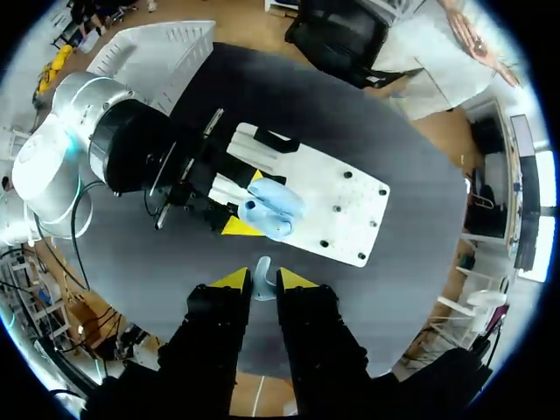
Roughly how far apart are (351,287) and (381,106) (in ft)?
1.246

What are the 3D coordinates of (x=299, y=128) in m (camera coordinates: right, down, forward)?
(0.051, -0.130, 0.296)

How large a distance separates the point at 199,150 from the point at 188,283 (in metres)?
0.248

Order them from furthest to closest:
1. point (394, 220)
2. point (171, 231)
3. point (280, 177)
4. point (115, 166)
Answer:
1. point (394, 220)
2. point (171, 231)
3. point (280, 177)
4. point (115, 166)

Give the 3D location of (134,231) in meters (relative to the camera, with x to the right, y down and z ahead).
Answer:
(-0.255, 0.051, 0.278)

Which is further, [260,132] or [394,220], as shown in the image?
[394,220]

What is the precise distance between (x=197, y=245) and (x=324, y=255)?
8.34 inches

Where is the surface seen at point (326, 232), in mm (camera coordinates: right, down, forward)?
(93, 46, 291)

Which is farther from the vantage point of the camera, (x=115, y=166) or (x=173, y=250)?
(x=173, y=250)

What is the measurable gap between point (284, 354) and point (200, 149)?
1.338ft

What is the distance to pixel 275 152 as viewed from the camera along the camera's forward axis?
0.285m

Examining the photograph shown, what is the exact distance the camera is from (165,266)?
282 millimetres

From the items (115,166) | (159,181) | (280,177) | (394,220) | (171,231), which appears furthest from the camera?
(394,220)

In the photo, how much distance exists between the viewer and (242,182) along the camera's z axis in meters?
0.156

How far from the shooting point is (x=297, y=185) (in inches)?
11.31

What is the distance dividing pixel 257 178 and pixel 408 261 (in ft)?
1.261

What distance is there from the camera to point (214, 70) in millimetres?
286

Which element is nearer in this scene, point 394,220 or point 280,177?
point 280,177

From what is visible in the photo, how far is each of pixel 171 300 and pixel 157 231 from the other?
137mm

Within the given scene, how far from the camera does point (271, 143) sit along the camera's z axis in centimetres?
26.6

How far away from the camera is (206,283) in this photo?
28.7 centimetres

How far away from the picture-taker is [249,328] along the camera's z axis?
29.2 centimetres

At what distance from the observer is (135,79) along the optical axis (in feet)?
0.890
